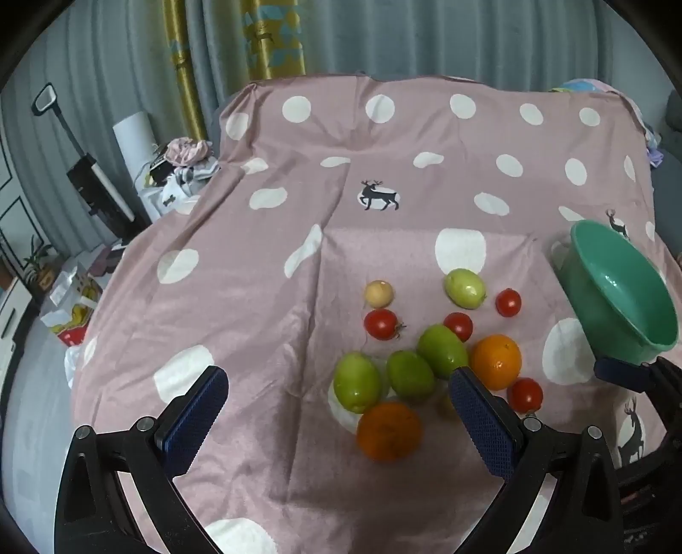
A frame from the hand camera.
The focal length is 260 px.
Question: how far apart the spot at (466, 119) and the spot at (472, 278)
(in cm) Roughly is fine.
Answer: about 47 centimetres

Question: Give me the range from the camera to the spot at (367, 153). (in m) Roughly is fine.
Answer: about 0.53 metres

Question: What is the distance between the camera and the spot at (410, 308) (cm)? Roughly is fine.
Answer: about 25 centimetres

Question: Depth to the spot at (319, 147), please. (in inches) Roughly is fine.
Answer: about 21 inches

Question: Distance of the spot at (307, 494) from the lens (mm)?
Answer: about 131 millimetres

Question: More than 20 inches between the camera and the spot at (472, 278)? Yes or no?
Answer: no

